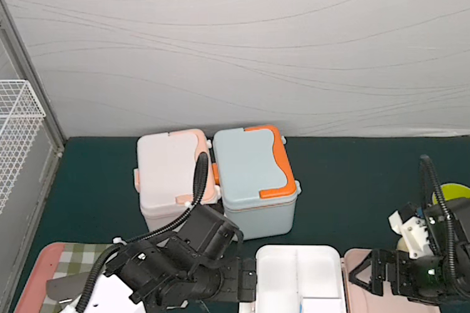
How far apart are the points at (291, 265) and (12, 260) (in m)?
0.658
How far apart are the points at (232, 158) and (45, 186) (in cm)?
54.4
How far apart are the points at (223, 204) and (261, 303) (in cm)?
22.6
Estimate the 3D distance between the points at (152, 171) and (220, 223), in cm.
43.6
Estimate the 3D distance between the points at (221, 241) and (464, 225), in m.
0.307
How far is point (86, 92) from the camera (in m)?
1.157
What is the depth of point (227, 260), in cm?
68.3
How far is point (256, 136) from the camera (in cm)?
103.0
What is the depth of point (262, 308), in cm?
80.8
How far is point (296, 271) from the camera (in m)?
0.882
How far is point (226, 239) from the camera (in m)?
0.595
